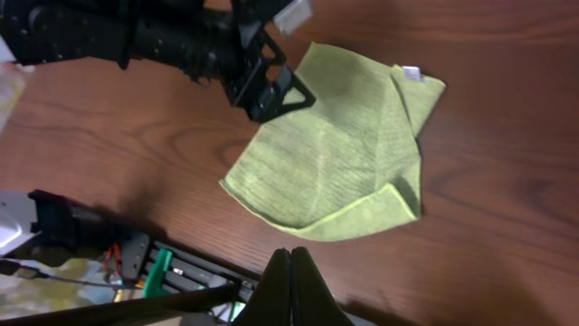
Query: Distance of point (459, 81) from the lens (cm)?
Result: Approx. 39.3 cm.
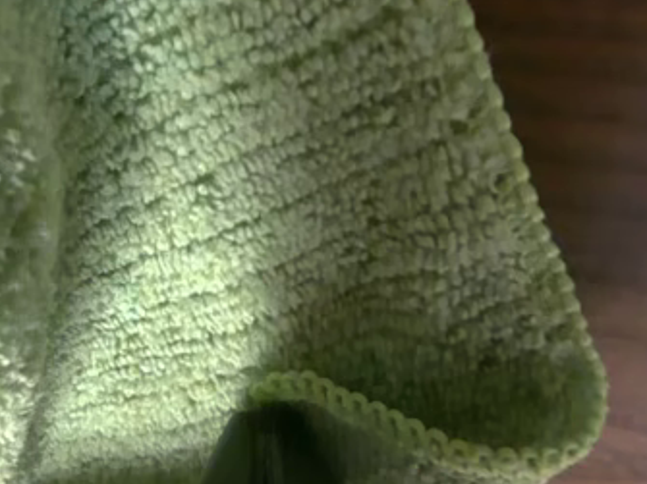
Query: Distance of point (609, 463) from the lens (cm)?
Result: Approx. 10.0 cm.
